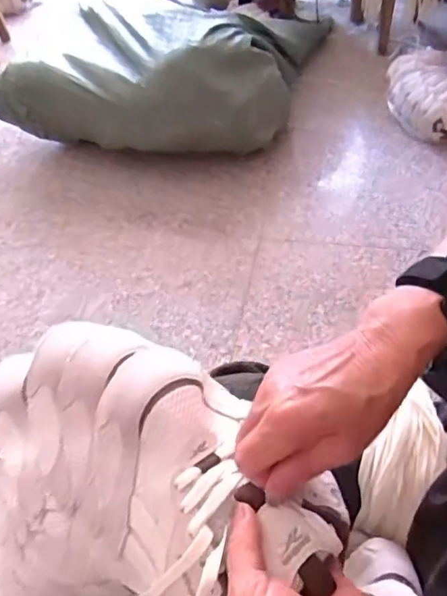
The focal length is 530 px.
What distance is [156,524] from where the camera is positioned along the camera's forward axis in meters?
0.35

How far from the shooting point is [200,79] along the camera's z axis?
45.46 inches

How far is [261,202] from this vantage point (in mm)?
1279

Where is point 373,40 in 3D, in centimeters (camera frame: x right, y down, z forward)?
(50.3, -87.2, 165.2)

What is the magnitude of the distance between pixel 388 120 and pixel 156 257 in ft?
2.50

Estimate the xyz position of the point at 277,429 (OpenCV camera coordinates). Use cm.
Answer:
(3.2, 7.4, 30.4)

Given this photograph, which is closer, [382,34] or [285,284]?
[285,284]

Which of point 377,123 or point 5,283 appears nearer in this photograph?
point 5,283

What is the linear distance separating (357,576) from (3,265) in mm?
1045

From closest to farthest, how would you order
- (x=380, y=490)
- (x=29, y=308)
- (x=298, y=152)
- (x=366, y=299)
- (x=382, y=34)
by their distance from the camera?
1. (x=380, y=490)
2. (x=366, y=299)
3. (x=29, y=308)
4. (x=298, y=152)
5. (x=382, y=34)

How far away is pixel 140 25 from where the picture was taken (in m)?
1.27

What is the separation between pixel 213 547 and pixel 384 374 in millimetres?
145

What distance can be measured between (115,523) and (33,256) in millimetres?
998

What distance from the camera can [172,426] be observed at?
0.35 meters

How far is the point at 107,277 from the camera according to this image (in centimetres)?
119.2

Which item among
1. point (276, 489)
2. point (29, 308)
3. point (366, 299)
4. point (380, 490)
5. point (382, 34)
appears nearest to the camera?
point (276, 489)

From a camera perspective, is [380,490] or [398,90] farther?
[398,90]

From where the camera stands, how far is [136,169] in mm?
1388

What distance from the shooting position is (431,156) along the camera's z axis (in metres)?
1.30

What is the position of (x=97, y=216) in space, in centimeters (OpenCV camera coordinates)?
(-30.2, -20.5, 132.7)

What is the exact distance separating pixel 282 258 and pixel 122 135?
0.52 metres

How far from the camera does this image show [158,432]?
35.5 centimetres

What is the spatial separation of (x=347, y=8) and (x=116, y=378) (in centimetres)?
200.5
